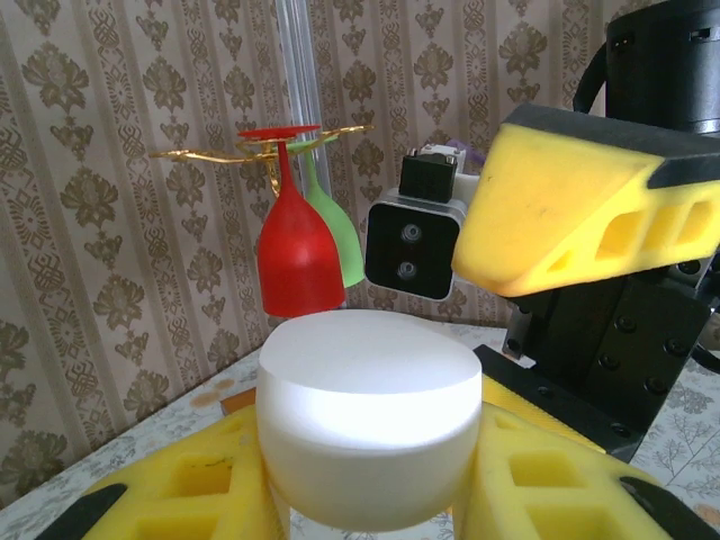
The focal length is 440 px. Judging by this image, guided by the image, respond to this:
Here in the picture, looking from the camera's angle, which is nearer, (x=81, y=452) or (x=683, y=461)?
(x=683, y=461)

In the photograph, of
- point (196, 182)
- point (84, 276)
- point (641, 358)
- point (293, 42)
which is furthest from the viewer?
point (293, 42)

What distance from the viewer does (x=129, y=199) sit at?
57.0 cm

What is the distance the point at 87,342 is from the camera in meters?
0.530

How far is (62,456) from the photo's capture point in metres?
0.508

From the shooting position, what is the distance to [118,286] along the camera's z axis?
561 mm

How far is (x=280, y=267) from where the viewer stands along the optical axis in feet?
1.305

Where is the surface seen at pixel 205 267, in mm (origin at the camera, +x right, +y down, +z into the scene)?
(-245, -5, 677)

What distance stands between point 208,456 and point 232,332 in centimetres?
69.3

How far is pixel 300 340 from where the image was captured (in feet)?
0.286

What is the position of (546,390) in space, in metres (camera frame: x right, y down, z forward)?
(0.068, 0.045, 0.163)

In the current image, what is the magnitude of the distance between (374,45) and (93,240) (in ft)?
1.769

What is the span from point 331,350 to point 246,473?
25 mm

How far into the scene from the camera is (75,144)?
511 millimetres

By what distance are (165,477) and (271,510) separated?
0.017m

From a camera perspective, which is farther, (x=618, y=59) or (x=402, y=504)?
(x=618, y=59)

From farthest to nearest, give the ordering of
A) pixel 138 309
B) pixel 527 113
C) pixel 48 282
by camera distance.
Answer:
pixel 138 309, pixel 48 282, pixel 527 113

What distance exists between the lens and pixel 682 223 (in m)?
0.088

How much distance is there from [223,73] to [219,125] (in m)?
0.084

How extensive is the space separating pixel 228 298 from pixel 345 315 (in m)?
0.658

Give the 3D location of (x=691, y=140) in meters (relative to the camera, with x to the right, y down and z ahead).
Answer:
(0.067, -0.027, 0.089)

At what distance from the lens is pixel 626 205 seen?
7.9 centimetres

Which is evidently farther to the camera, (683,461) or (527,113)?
(683,461)
